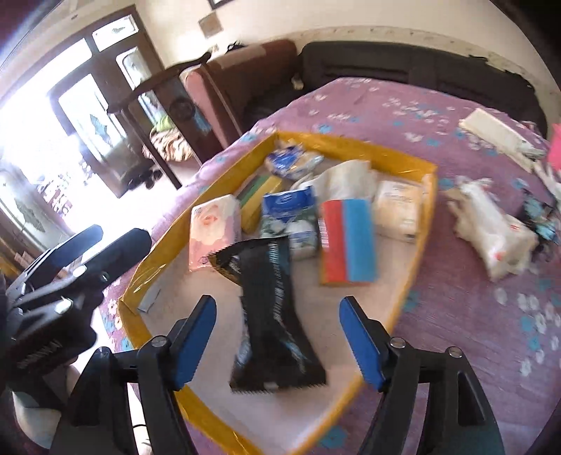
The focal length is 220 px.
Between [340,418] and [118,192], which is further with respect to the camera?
[118,192]

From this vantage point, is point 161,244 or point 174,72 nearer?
point 161,244

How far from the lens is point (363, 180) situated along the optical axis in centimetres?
21.3

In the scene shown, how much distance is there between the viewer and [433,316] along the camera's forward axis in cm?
13.9

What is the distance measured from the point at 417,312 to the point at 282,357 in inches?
4.58

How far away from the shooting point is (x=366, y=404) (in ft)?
0.38

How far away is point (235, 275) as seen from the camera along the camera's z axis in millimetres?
166

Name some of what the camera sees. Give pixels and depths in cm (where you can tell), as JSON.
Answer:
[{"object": "long black foil pouch", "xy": [272, 312], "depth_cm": 14.4}, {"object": "pink tissue pack", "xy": [214, 228], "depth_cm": 20.9}, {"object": "blue tissue pack", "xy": [291, 214], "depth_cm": 20.2}, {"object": "white soft pack", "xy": [494, 235]}, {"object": "red-and-blue sponge pack", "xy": [349, 242], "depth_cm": 17.6}, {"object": "shallow yellow-rimmed tray", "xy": [414, 266], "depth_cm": 13.2}]

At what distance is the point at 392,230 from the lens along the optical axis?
0.18m

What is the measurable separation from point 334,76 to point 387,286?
1.57 meters

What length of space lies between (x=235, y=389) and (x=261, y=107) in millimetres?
1400

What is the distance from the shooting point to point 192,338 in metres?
0.07

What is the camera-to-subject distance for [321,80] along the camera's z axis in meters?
1.20

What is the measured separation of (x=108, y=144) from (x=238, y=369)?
3.20 m

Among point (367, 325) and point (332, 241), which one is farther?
point (332, 241)

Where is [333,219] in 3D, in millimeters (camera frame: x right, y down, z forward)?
(50, -19, 189)

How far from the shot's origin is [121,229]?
1.86 metres

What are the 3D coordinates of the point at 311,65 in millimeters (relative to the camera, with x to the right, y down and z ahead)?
(254, -1284, 1166)
